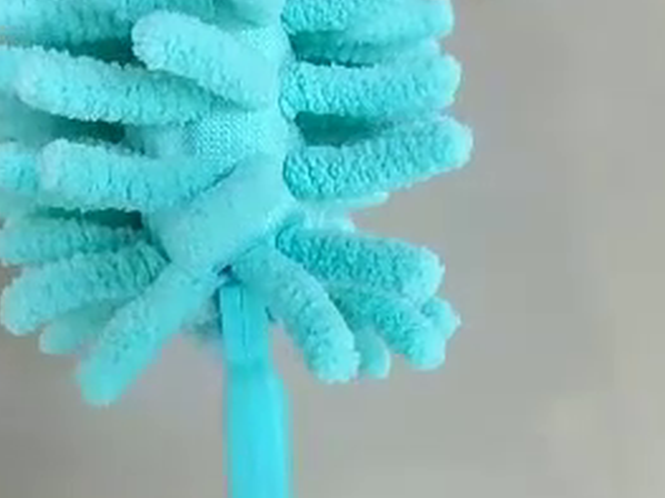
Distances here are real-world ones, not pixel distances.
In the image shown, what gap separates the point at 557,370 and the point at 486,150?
10.5 centimetres

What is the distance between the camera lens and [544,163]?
1.371 ft

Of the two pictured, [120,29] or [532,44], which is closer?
[120,29]

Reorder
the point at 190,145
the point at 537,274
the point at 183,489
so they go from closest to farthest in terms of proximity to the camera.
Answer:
the point at 190,145, the point at 183,489, the point at 537,274

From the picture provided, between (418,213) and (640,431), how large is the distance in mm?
160

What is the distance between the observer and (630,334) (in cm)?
43.0

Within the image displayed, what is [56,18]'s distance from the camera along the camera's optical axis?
0.374 feet

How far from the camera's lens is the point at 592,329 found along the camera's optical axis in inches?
16.59

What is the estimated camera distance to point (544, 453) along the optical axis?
407 mm

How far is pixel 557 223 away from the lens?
1.371ft

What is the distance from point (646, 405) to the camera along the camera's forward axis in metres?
0.43

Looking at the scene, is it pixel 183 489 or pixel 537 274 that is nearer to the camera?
pixel 183 489

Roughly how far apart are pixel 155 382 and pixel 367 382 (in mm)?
90

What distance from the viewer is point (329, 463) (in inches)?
14.39

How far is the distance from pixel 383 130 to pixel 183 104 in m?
0.03

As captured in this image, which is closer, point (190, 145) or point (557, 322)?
point (190, 145)

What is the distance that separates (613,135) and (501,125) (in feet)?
0.22

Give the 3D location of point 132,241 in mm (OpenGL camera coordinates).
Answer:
(-27, 1, -121)

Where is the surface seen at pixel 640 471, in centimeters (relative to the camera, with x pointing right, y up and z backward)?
(15.5, -10.6, -42.9)

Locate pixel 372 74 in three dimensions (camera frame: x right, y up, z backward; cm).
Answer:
(0.6, 2.5, -12.8)

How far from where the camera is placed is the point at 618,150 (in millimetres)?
436

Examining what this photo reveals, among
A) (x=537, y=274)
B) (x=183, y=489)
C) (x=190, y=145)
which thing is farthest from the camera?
(x=537, y=274)

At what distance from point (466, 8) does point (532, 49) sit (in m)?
0.04
